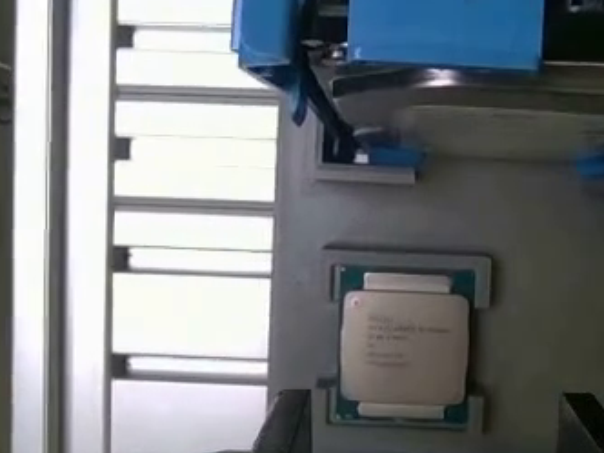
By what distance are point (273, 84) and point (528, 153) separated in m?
0.123

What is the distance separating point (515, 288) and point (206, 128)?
12.3 cm

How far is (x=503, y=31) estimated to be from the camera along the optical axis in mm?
91

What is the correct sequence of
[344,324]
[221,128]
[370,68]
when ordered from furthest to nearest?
1. [221,128]
2. [344,324]
3. [370,68]

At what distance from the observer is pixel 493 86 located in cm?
10.2

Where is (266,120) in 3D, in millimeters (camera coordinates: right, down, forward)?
(-12, -38, 258)

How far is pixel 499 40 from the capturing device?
91 mm

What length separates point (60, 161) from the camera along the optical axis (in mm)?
271

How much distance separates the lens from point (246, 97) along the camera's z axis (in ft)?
0.848

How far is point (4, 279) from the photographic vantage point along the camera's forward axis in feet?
3.797

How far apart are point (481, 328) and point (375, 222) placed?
5.2 cm

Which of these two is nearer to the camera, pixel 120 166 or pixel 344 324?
pixel 344 324

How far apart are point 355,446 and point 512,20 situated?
19.3 cm

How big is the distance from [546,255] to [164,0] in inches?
6.40

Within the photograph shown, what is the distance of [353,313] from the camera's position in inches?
9.36

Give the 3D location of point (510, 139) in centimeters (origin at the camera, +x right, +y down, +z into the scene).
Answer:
(5.3, -2.2, 17.9)

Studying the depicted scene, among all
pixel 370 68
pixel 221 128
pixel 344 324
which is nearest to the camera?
pixel 370 68

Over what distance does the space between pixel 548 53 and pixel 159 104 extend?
0.189 m

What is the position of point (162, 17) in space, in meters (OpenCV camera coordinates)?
(-0.049, -0.075, 0.260)

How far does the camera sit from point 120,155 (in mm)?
267

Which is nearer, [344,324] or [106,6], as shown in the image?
[344,324]

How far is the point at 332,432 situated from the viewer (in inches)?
9.94

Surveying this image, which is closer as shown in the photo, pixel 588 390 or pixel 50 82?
pixel 588 390
